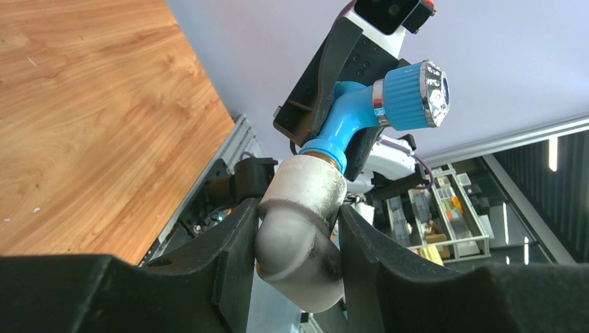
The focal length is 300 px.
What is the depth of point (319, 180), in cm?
13.6
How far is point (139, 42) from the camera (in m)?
0.523
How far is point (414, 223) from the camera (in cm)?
442.7
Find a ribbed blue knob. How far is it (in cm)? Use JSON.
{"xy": [416, 93], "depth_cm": 15.5}
